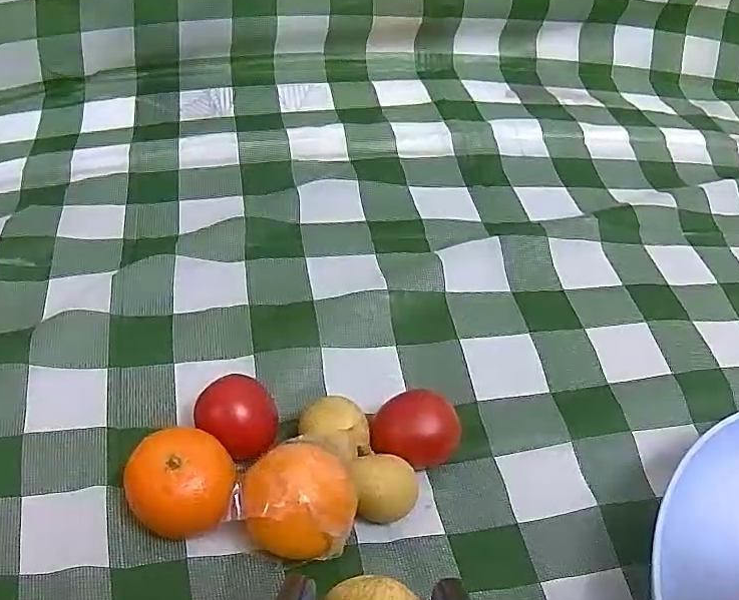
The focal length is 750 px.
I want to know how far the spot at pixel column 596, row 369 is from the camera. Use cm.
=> approximately 32.2 cm
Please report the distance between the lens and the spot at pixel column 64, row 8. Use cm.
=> approximately 41.8 cm
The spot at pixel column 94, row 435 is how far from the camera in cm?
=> approximately 26.8 cm
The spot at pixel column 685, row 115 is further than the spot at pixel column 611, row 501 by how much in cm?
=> approximately 23.1 cm
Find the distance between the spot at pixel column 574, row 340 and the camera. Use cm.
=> approximately 33.3 cm
